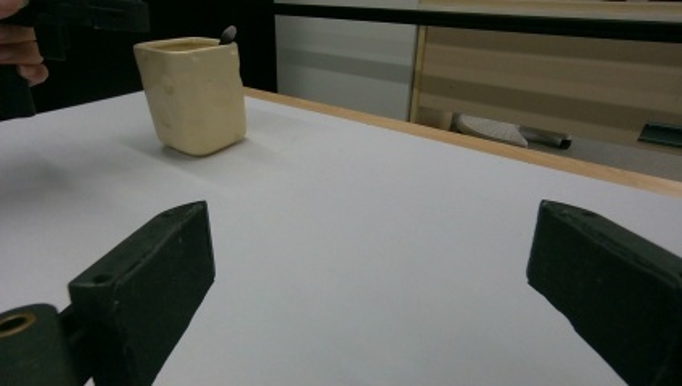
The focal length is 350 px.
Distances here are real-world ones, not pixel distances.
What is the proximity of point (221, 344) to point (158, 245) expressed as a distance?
134mm

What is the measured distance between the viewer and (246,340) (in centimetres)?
18.5

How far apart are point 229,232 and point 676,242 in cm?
33.8

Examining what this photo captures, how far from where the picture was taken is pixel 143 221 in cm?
27.8

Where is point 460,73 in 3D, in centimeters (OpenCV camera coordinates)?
(48.0, -47.6, 138.8)

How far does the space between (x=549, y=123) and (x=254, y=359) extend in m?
1.422

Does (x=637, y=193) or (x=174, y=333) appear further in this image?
(x=637, y=193)

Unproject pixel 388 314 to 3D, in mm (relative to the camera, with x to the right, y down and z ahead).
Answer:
(28, 70, 202)

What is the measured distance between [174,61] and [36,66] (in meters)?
0.117

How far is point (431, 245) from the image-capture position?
0.838 ft

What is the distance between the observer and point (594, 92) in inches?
45.57

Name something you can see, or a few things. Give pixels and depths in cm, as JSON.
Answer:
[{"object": "cup", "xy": [193, 97], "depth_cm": 34.1}]

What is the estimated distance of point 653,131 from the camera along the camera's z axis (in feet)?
3.675

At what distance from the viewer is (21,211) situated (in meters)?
0.286

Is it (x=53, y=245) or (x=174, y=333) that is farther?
(x=53, y=245)

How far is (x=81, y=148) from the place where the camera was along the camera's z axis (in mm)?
396

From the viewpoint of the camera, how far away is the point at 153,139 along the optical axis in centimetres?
42.0
